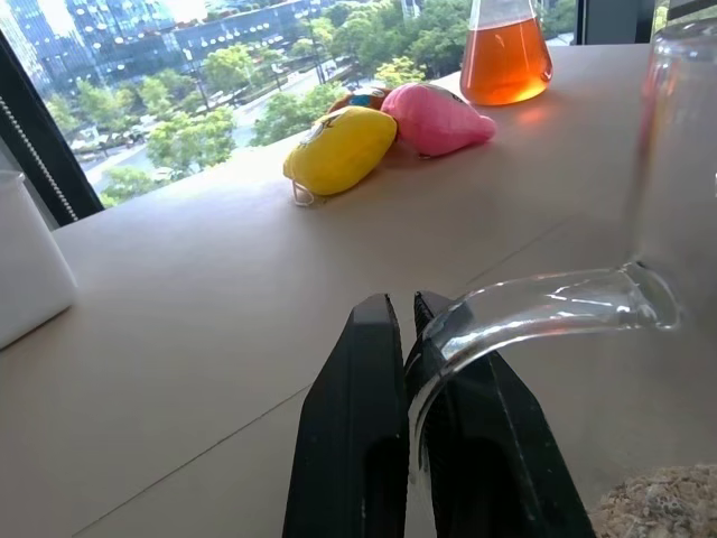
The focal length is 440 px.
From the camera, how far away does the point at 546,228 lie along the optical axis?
25.2cm

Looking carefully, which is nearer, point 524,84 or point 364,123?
point 364,123

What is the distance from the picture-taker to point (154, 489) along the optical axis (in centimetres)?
16.3

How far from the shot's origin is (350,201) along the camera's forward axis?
1.158 ft

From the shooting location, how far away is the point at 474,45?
47.4cm

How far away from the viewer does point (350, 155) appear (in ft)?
1.157

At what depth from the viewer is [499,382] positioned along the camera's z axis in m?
0.069

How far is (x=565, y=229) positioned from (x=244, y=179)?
326mm

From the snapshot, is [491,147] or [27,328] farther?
[491,147]

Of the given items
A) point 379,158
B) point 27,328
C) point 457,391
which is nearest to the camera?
point 457,391

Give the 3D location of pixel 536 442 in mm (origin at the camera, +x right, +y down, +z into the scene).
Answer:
(24, 24, 62)

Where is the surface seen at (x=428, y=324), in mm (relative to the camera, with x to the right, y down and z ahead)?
(12, 10, 83)

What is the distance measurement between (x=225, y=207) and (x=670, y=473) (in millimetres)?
370

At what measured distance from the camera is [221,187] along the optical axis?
1.514 feet

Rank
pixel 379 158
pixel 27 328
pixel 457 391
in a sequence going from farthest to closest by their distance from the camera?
pixel 379 158 → pixel 27 328 → pixel 457 391

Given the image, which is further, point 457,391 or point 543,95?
point 543,95

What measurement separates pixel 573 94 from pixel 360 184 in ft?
0.836

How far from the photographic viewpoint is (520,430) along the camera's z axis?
63 mm

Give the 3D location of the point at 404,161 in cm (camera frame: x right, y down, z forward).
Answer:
(3.9, -9.4, 39.7)

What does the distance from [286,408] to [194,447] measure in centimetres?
3.8

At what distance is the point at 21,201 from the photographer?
26.6cm

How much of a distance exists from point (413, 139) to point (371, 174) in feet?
0.151

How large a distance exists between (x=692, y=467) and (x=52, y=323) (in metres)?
0.340
